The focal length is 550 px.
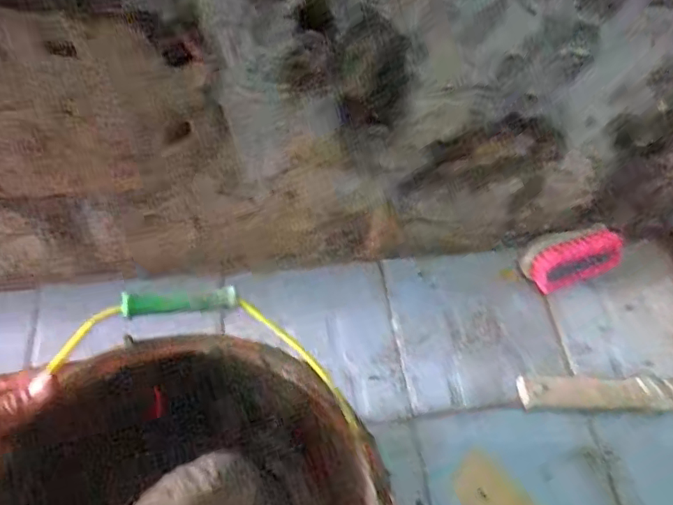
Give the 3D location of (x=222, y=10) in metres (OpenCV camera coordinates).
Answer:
(-0.087, -0.184, 0.416)

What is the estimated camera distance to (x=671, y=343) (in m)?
0.677

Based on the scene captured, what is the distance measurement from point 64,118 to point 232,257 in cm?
23.7

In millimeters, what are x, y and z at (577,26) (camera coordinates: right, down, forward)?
(198, -186, 451)

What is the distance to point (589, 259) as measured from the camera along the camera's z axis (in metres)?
0.653

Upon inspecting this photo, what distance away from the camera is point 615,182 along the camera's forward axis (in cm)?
65.8

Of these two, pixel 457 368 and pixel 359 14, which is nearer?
pixel 359 14

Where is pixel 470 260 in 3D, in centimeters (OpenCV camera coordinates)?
(17.4, 1.0, 70.6)

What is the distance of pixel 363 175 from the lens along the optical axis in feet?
1.880

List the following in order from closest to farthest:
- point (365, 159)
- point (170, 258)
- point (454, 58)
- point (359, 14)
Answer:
1. point (359, 14)
2. point (454, 58)
3. point (365, 159)
4. point (170, 258)

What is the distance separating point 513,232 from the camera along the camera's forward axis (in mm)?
710

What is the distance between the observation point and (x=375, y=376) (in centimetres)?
61.3

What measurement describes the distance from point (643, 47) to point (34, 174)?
57.3 cm

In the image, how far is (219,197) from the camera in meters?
0.569

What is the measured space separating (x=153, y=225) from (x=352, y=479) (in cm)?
34.2

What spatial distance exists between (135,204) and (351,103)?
0.243m

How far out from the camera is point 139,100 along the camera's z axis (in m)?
0.468

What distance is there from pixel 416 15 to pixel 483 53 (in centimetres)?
7.3

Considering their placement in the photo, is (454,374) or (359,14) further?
(454,374)

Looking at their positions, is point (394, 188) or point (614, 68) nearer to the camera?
point (614, 68)

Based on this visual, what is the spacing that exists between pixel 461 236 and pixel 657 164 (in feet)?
0.784

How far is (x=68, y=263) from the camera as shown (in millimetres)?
616

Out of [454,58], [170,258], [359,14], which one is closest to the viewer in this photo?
[359,14]
